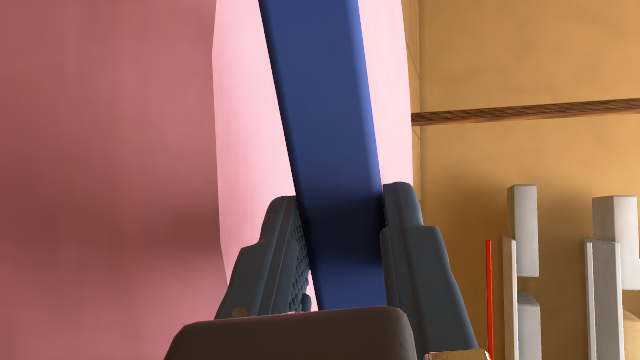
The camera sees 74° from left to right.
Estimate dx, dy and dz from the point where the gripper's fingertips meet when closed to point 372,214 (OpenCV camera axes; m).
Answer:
(0.009, -0.004, -0.012)

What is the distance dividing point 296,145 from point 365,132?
0.023m

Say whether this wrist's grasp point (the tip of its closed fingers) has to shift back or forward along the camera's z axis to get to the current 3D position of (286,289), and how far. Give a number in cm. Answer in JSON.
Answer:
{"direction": "back", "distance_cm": 4.7}

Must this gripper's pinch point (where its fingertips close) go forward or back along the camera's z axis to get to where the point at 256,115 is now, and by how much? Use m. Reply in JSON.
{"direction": "forward", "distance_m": 0.038}

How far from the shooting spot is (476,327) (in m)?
2.694

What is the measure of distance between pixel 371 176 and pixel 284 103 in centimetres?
3.7

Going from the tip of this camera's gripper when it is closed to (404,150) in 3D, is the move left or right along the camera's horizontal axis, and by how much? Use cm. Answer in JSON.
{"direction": "right", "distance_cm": 12.4}

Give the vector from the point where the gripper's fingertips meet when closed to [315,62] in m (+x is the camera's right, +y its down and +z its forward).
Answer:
(-0.011, -0.051, -0.027)

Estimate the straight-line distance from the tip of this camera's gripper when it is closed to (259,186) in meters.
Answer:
0.056

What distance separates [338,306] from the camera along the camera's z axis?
157 mm

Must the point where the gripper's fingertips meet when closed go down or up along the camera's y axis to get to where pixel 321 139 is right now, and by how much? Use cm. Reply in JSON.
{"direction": "up", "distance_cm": 2.8}

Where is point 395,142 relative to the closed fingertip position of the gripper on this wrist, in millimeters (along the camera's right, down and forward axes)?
(95, -67, 430)

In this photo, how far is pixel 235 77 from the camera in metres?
0.178

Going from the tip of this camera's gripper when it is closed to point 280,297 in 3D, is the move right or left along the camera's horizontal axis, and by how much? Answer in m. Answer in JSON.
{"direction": "left", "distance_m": 0.019}

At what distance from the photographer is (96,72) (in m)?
0.159

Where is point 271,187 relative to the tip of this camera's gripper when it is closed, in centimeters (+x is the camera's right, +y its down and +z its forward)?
(-3.3, -1.2, 5.2)

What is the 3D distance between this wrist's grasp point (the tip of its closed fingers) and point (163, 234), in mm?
68

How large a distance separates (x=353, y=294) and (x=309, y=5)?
0.325 feet

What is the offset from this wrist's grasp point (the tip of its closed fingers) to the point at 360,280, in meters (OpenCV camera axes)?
(0.005, 0.021, -0.004)

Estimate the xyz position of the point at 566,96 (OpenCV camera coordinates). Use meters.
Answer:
(1.514, -0.513, 2.618)
